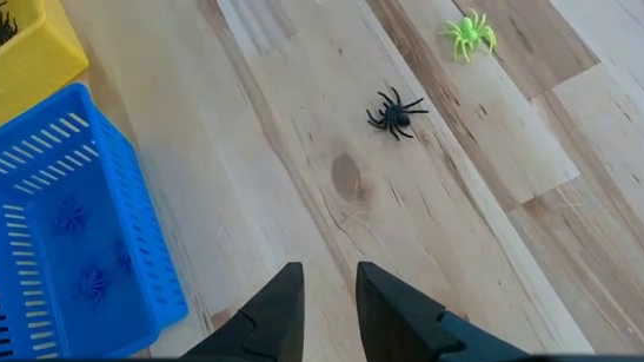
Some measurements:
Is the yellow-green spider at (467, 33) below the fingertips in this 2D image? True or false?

false

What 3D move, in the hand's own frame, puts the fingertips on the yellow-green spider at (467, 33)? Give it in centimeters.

right by 9.2 cm, then up by 7.6 cm, then forward by 15.6 cm

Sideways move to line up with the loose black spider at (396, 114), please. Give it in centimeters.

right by 4.8 cm

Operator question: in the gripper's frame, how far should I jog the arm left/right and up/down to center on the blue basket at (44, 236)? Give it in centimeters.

left by 18.9 cm, then down by 5.3 cm

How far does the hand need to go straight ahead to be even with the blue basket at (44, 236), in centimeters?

approx. 14.7 cm

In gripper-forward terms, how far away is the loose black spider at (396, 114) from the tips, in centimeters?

approx. 13.9 cm

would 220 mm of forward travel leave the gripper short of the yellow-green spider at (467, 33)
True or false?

false

